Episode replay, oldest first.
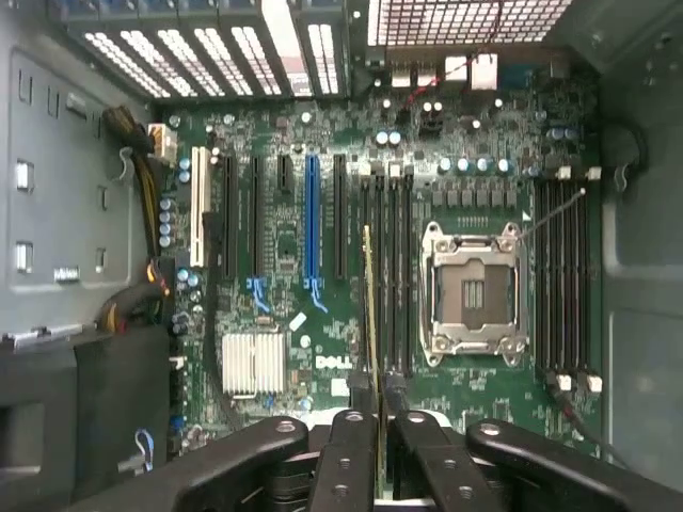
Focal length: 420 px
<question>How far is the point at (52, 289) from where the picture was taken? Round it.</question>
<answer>around 22 centimeters</answer>
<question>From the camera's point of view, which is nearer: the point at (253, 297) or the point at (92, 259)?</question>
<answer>the point at (92, 259)</answer>
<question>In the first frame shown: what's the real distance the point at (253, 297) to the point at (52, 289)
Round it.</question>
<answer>around 13 centimeters</answer>
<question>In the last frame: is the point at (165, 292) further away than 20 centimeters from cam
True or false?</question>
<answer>true</answer>
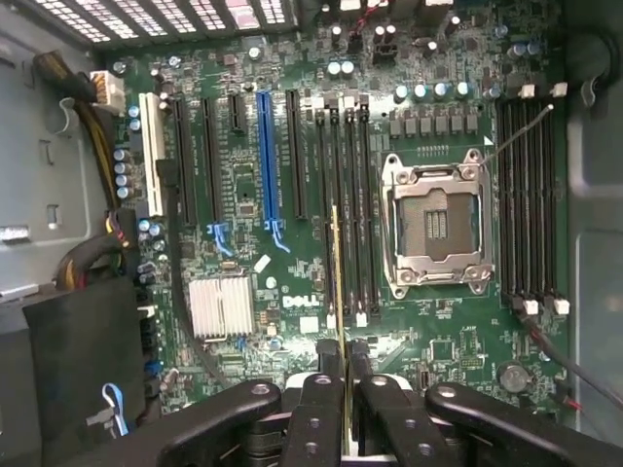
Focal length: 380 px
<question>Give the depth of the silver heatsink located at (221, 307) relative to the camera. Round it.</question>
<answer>around 28 centimeters</answer>
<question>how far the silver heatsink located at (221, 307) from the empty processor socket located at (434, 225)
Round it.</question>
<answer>around 17 centimeters</answer>
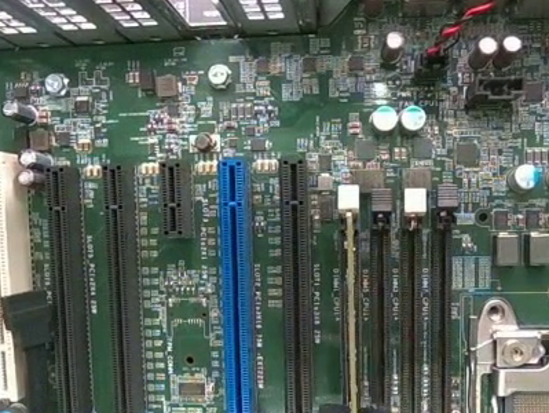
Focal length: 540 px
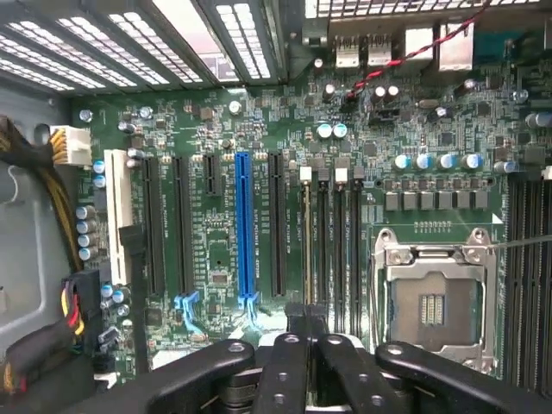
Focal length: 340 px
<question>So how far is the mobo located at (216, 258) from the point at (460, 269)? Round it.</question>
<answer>around 15 centimeters</answer>
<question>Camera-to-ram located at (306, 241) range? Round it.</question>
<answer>around 22 centimeters</answer>
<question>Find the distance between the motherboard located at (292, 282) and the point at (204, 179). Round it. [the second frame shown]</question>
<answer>around 10 centimeters</answer>
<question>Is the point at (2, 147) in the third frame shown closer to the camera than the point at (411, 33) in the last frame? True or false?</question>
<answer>false</answer>
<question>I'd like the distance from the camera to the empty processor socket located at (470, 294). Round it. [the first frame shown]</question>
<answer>around 30 centimeters</answer>
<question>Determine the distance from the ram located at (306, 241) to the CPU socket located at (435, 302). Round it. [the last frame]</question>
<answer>around 9 centimeters</answer>
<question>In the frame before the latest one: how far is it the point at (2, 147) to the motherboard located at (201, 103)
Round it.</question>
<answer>around 8 centimeters</answer>
